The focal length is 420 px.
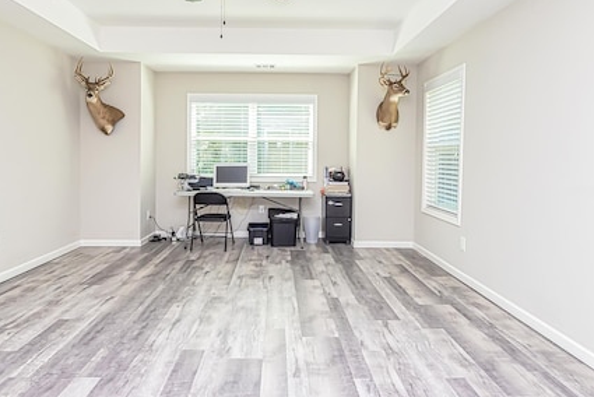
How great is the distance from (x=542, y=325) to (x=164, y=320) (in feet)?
8.51

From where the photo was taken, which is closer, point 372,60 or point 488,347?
point 488,347

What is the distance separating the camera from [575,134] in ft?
8.39

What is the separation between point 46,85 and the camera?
4414 mm

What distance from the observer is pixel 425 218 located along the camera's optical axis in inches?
202

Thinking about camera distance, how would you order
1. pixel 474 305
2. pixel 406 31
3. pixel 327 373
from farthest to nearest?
pixel 406 31 → pixel 474 305 → pixel 327 373

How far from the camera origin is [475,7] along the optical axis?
10.7 ft

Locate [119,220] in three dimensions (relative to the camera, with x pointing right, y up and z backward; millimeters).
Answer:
(-2313, -270, -5373)

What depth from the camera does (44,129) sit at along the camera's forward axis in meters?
4.39

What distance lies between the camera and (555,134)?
108 inches

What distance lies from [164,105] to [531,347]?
16.9 ft

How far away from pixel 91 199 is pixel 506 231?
4.76 m

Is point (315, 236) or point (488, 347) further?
point (315, 236)

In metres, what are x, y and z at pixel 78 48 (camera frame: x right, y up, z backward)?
(-2.44, 1.69, -4.48)

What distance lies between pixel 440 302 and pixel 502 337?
677 millimetres

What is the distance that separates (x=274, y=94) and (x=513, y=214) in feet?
12.1

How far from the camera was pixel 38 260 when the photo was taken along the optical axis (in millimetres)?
4388

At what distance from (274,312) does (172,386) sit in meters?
1.15

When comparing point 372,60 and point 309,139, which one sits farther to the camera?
point 309,139

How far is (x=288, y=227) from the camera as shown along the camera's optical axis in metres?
5.53

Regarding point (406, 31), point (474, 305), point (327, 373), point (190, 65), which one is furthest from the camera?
point (190, 65)

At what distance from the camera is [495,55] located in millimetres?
3450

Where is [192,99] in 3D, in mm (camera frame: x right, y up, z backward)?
(-1517, 1431, -5871)
